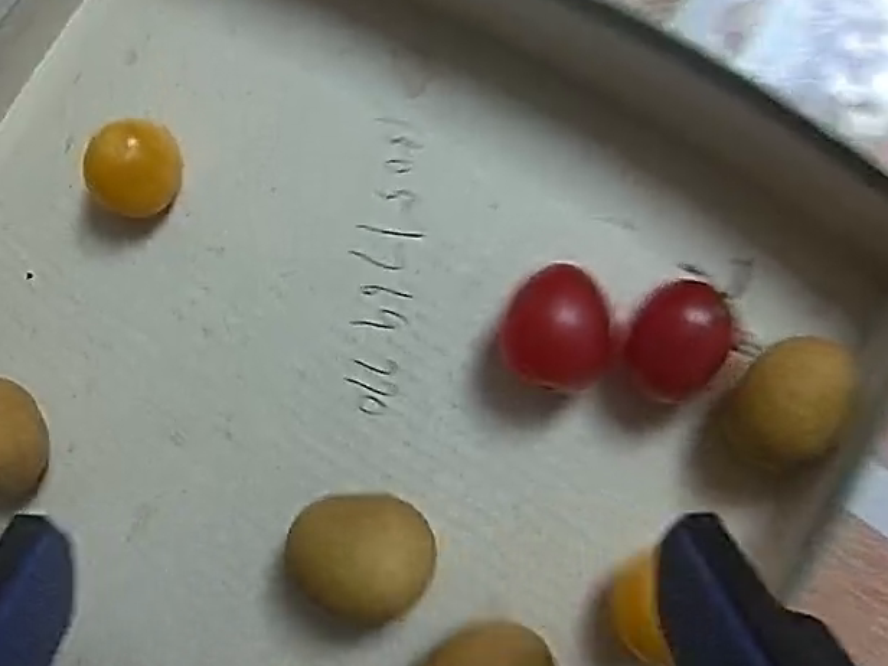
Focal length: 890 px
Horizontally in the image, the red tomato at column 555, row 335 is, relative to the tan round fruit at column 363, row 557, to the right.
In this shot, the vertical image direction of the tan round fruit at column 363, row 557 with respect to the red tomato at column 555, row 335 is down.
